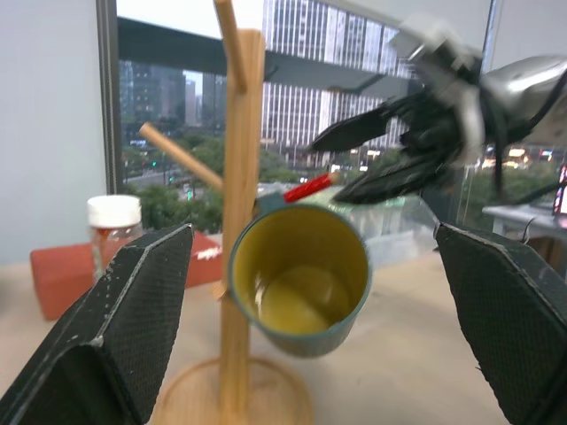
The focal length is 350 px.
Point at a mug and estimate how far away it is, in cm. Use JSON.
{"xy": [301, 279], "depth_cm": 24.1}
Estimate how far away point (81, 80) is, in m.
0.633
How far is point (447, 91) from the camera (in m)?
0.243
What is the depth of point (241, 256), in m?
0.211
